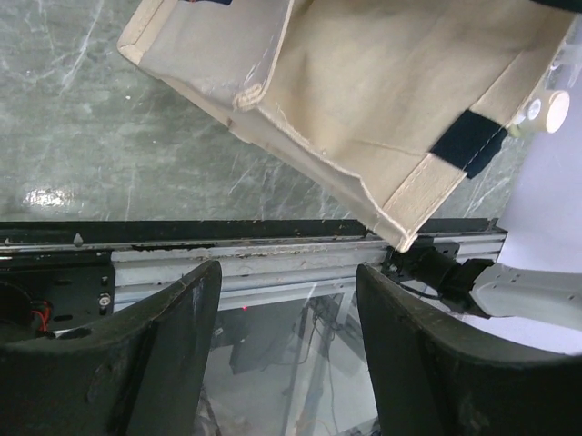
Q: Less than 1300 millimetres between the lens and the point at (280, 391)? True or false?
A: true
Q: Depth of the point at (279, 322) from the viewer (millimeters)?
A: 525 millimetres
Q: Let me know the depth of the point at (228, 343). (Unit: millimeters)
A: 486 millimetres
Q: The point at (463, 203) — depth (millimeters)?
A: 664 millimetres
Q: Compute the norm of the vector from the point at (228, 343) to the point at (30, 32). (Unit: millimeters)
A: 397 millimetres
